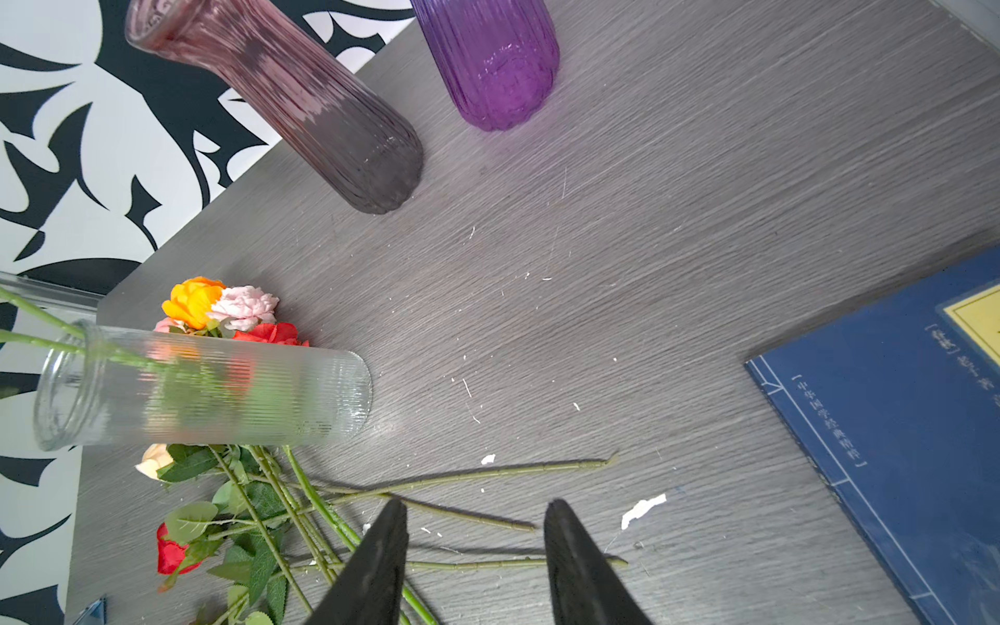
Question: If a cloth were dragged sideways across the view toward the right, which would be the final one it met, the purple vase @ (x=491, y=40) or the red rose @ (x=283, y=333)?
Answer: the purple vase

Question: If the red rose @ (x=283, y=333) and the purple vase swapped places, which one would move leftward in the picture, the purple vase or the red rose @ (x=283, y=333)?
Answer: the purple vase

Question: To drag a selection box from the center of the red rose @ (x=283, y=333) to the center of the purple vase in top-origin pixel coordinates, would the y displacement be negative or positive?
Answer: negative

